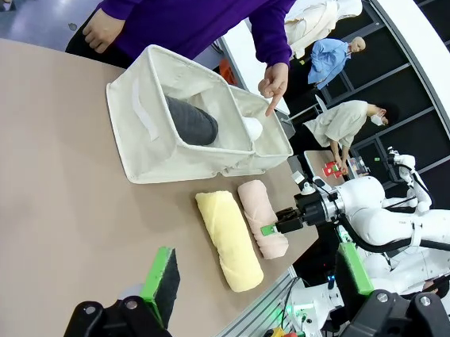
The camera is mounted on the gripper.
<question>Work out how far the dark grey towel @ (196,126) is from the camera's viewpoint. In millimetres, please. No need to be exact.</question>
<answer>605</answer>
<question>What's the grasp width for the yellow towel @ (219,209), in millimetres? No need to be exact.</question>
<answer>74</answer>
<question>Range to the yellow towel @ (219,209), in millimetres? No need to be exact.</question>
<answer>582</answer>
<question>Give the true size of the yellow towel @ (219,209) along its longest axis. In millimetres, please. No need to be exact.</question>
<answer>210</answer>
